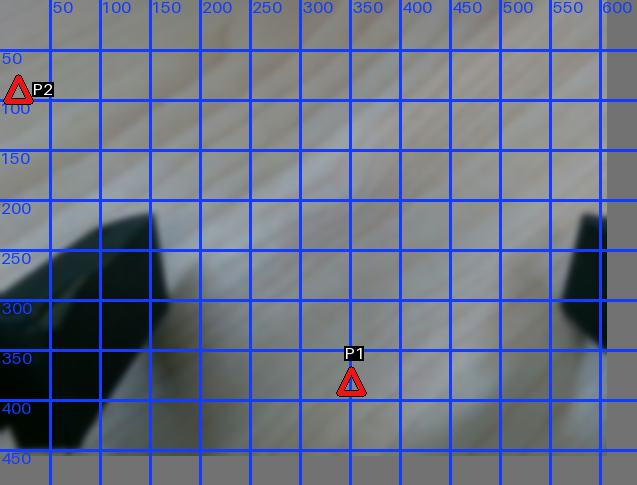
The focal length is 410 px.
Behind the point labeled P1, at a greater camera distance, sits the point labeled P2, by four centimetres.
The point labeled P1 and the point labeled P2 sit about twelve centimetres from each other.
